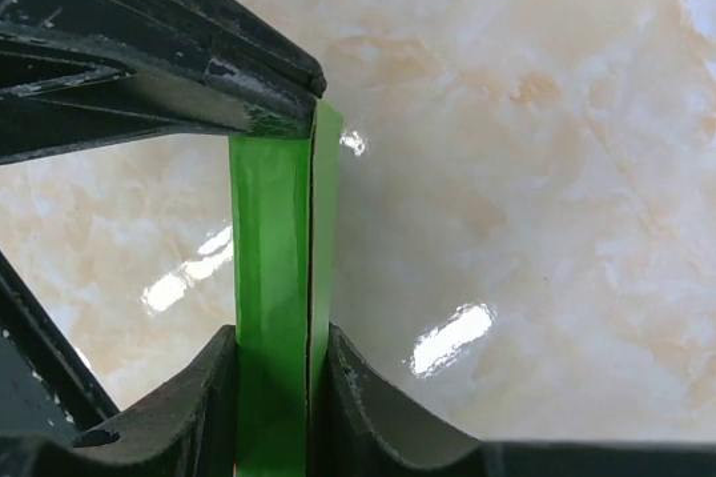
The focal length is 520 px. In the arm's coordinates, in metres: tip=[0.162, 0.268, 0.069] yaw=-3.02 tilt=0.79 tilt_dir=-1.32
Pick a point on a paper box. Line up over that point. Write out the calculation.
Paper box: at (277, 248)
Going straight down, the gripper lands at: (283, 336)
Offset right in the image ≈ 0.002 m
Offset up in the image ≈ 0.027 m
Image right, in the arm's axes = (cos(yaw), sin(yaw)) = (cos(-3.02), sin(-3.02)) = (-0.993, -0.121)
Image up, in the arm's axes = (-sin(yaw), cos(yaw)) = (0.121, -0.993)
Move = offset right × image right + offset up × image up = 0.002 × (-0.993, -0.121) + 0.027 × (0.121, -0.993) = (0.001, -0.027) m
Target = tip + move = (0.162, 0.268) + (0.001, -0.027) = (0.163, 0.241) m
Distance to move = √(0.001² + (-0.027)²) = 0.027 m
Lined up to begin with (within 0.02 m)? 0.027 ≥ 0.02, so no
